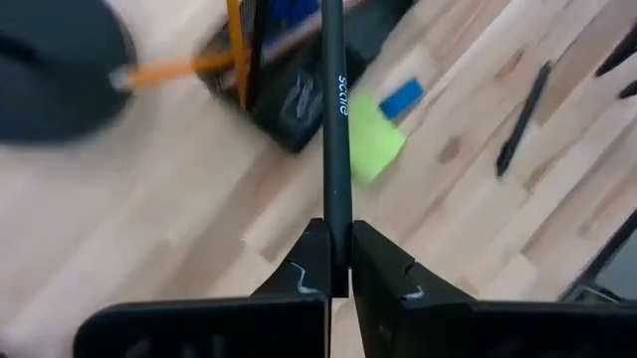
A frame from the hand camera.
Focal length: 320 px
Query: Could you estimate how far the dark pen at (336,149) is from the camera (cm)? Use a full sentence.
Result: From where the picture was taken, the dark pen at (336,149) is about 10.5 cm away.
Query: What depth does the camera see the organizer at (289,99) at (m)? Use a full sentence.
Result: Relative to the camera, the organizer at (289,99) sits at a depth of 0.313 m.
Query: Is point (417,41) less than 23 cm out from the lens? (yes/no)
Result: no
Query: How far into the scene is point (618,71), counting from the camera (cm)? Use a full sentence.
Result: Point (618,71) is at a depth of 38.6 cm.
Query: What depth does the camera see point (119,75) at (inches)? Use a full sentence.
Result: In camera coordinates, point (119,75) has a depth of 10.7 in.
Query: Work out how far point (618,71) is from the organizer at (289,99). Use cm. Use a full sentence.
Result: Between point (618,71) and the organizer at (289,99), the distance is 40.2 cm.
